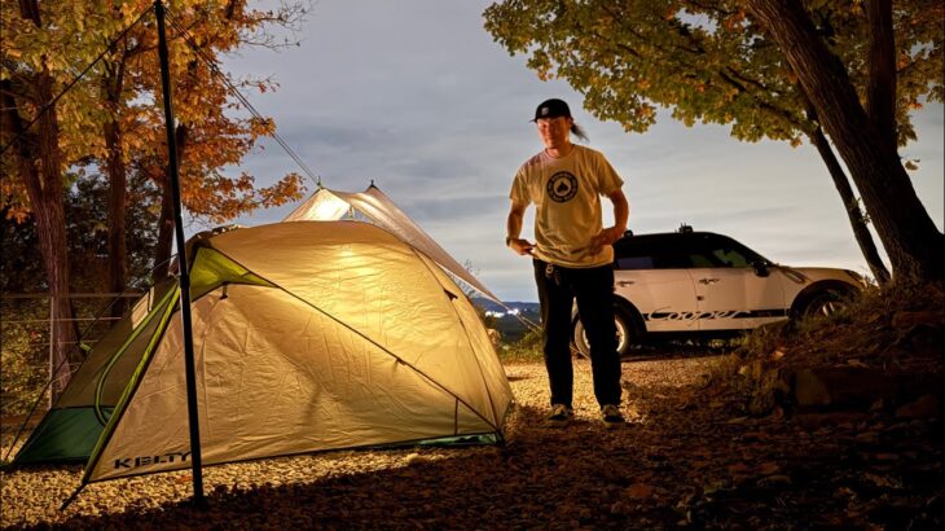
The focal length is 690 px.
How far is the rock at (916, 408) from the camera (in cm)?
405.1
